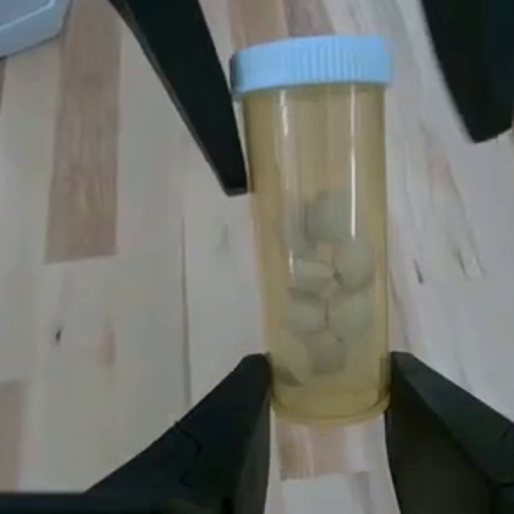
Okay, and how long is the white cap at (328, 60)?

0.026 metres

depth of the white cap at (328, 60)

0.082 metres

